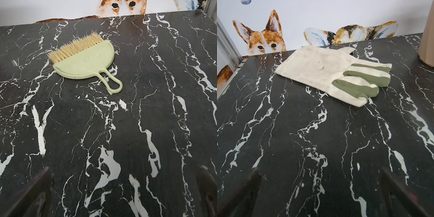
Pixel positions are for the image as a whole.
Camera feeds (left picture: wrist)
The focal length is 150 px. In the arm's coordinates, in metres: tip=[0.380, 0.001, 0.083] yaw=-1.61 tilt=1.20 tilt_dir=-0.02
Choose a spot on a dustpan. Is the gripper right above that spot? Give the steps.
Dustpan: pixel (85, 62)
Going straight down, the gripper lands at: (129, 196)
Offset right in the picture ≈ -0.080 m
Offset up in the picture ≈ 0.190 m
Picture right, in the arm's axes = (cos(yaw), sin(yaw)) = (cos(-1.61), sin(-1.61)) = (-0.039, -0.999)
Picture up, in the arm's axes = (-sin(yaw), cos(yaw)) = (0.999, -0.039)
Move = offset right * picture right + offset up * picture up = -0.080 * (-0.039, -0.999) + 0.190 * (0.999, -0.039) = (0.193, 0.073) m
Target = tip + move = (0.380, 0.001) + (0.193, 0.073) = (0.573, 0.074) m
Length of the move = sqrt(0.193^2 + 0.073^2) = 0.206 m
Lined up (within 0.02 m)? 0.206 >= 0.02, so no
